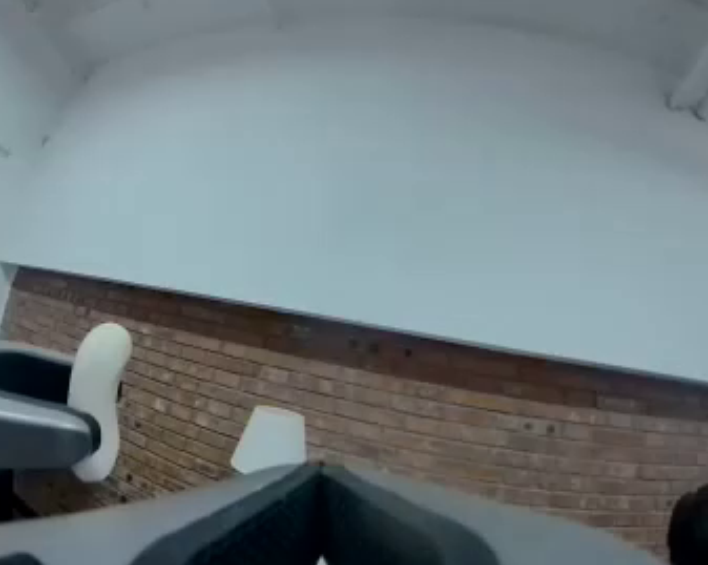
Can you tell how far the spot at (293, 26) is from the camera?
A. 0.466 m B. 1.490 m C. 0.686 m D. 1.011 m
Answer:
B. 1.490 m
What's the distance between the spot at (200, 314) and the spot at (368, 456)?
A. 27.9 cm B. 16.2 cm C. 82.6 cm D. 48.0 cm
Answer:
C. 82.6 cm
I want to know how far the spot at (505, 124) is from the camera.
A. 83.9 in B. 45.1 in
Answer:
B. 45.1 in
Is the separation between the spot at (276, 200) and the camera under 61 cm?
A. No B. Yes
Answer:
A. No
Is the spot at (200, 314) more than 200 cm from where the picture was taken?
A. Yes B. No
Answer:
B. No
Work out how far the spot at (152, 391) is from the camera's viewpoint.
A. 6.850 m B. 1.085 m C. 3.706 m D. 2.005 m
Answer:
B. 1.085 m
